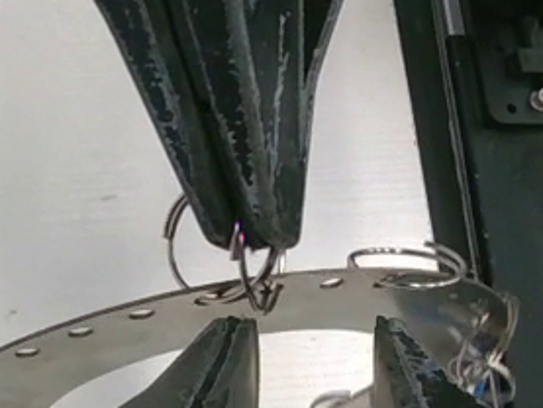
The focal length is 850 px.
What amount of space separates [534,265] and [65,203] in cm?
25.1

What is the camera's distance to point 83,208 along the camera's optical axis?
1.401 feet

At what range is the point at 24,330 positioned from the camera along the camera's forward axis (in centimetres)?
40.0

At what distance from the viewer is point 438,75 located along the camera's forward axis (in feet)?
1.640

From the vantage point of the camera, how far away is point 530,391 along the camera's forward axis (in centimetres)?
43.5

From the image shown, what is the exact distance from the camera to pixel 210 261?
42.8cm

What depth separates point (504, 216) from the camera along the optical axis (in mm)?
470

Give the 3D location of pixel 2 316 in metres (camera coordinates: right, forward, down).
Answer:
(-0.124, 0.400, 0.052)

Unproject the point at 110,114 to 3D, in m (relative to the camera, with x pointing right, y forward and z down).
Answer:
(-0.082, 0.448, -0.046)

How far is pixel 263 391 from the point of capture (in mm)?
409

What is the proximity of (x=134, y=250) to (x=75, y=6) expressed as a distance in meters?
0.141

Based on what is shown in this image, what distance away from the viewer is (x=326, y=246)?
44.3 cm

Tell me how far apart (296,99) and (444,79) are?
37.4cm

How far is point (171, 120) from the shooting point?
12.9cm

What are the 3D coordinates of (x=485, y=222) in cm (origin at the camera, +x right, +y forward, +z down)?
(11.9, 46.7, 1.0)
